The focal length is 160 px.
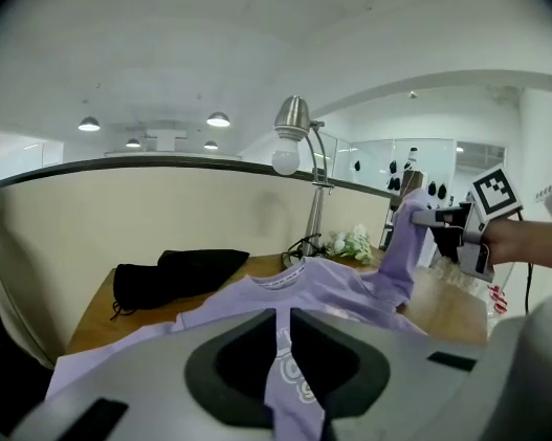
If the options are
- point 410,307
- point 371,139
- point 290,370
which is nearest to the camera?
point 290,370

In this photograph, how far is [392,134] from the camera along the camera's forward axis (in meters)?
2.725

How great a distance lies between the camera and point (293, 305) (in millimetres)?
279

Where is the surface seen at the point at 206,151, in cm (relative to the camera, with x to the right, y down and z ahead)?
(-223.7, -226.8, 474.7)

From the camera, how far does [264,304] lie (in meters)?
0.268

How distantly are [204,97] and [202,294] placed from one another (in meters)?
4.382

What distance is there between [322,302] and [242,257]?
0.819ft

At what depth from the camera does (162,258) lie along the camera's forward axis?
0.239 metres

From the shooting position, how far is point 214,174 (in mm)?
387

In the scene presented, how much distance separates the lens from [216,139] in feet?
14.657

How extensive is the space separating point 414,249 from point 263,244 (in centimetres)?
39.8

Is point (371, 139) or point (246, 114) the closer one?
point (371, 139)

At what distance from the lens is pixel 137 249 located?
33.1 centimetres

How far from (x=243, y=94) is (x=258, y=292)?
4151mm

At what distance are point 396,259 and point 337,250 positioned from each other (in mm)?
250

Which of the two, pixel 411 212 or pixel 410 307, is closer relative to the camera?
pixel 411 212

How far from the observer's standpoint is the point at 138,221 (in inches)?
12.70

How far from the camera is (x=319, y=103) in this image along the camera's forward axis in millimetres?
1993

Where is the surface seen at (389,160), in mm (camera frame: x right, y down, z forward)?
(2432, -1337, 2902)

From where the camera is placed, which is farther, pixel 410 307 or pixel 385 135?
pixel 385 135

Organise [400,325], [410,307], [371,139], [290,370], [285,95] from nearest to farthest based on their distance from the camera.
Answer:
[290,370] → [400,325] → [410,307] → [285,95] → [371,139]

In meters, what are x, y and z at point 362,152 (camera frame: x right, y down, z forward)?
(2.136, -1.723, 3.495)

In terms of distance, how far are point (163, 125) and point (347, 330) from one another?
552.4 cm
